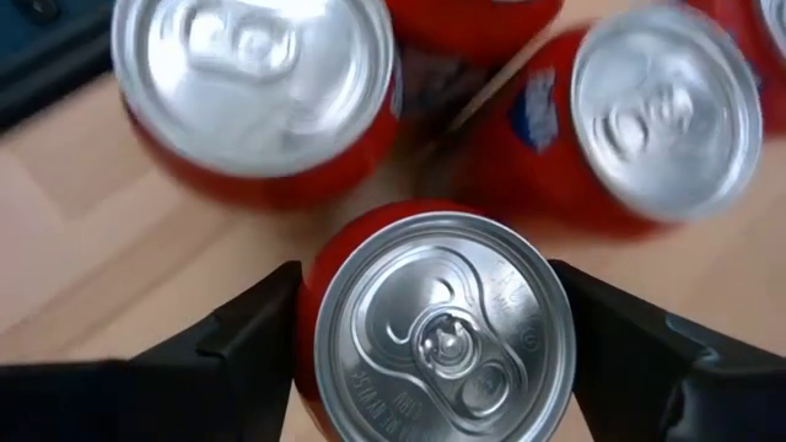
Q1. If I flick the silver can at <665, 96> sideways toward whichever left-or-right border of the image is farthest, does it go left or right?
A1. left

Q2. After spinning the image a half circle, would the silver can at <665, 96> lie right or left of centre?
A2. left

